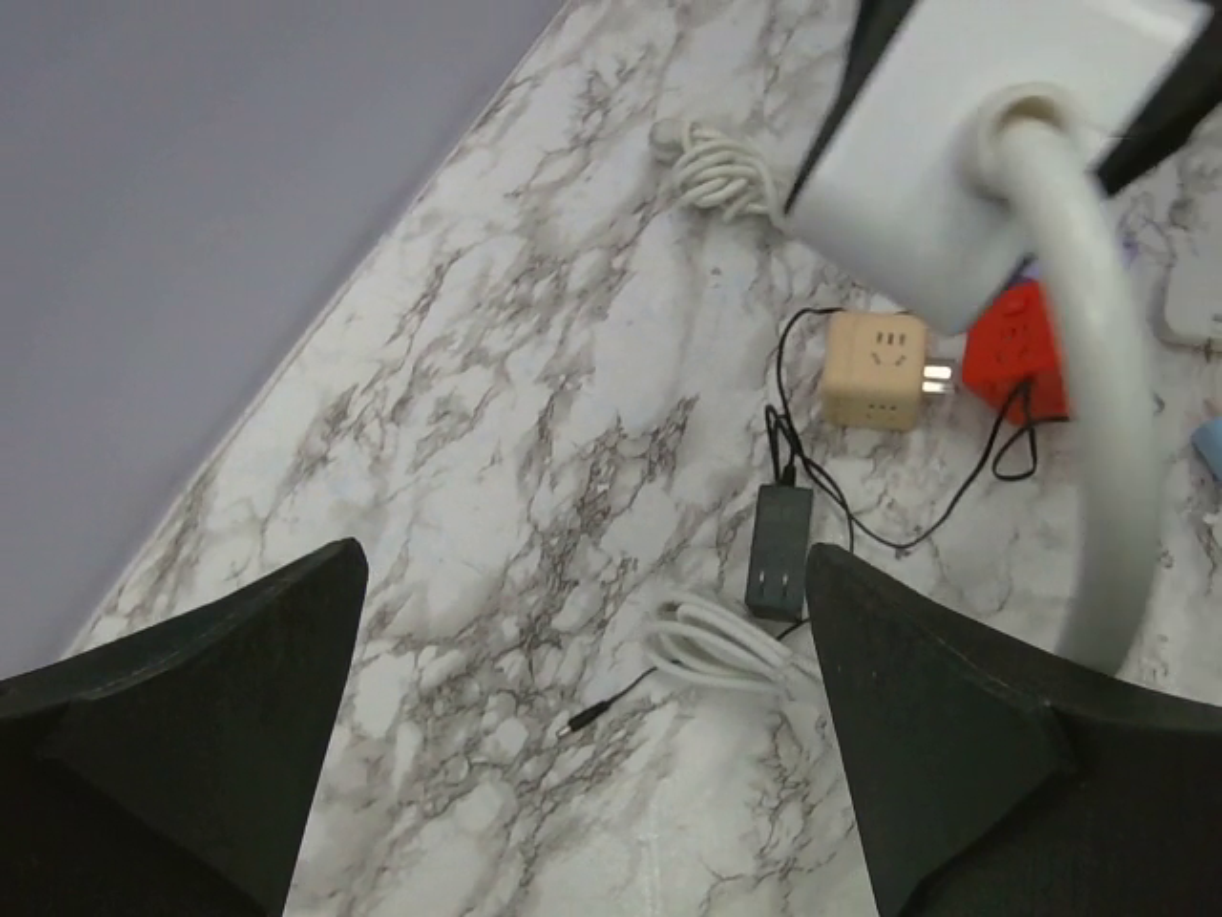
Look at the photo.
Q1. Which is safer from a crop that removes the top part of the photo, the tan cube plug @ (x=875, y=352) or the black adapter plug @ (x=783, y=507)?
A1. The black adapter plug.

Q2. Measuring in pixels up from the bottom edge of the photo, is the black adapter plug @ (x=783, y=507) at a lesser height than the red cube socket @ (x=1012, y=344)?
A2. Yes.

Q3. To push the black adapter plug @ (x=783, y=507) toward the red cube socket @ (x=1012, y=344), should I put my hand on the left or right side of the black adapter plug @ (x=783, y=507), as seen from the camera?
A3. Left.

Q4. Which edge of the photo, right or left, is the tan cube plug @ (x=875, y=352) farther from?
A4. Left.

